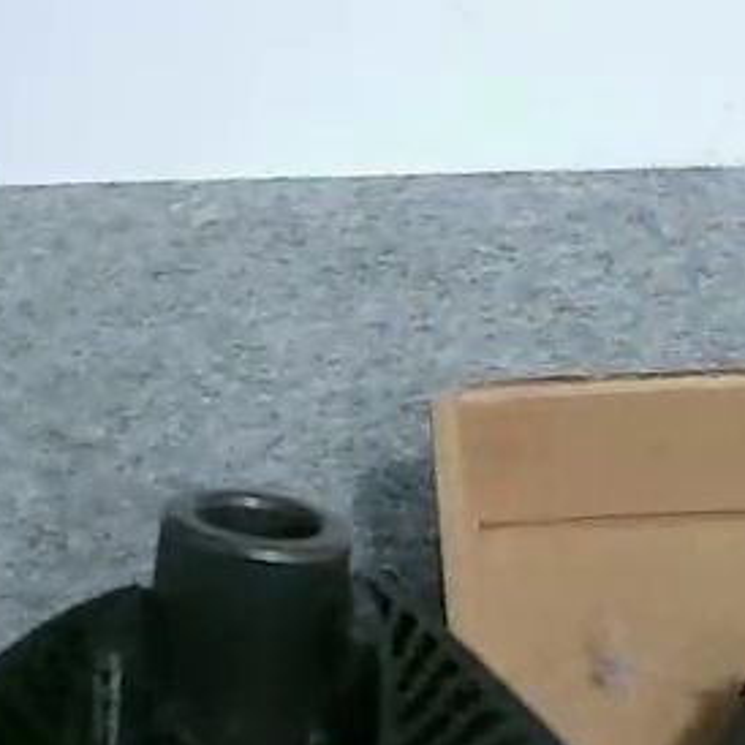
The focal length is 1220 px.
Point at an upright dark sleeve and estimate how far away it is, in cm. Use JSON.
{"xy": [235, 683], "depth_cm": 11.6}
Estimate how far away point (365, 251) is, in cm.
41.2
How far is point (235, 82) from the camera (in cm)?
44.2
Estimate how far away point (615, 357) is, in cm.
35.2
